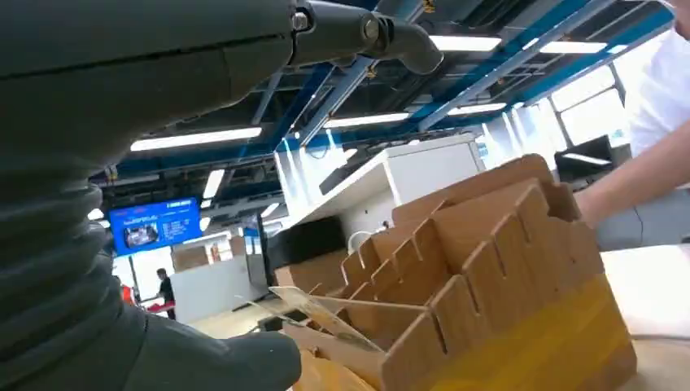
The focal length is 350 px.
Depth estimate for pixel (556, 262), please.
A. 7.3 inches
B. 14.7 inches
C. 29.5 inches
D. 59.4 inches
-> A
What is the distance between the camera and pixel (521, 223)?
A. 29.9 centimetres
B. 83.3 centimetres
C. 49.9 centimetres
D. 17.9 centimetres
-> D
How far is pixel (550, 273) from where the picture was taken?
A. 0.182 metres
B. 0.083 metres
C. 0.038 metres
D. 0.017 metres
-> A
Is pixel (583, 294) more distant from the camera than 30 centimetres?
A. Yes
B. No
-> B
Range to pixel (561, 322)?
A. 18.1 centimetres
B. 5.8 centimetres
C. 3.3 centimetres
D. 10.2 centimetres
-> A
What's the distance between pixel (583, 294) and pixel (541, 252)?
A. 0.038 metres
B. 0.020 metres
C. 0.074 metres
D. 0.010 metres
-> A
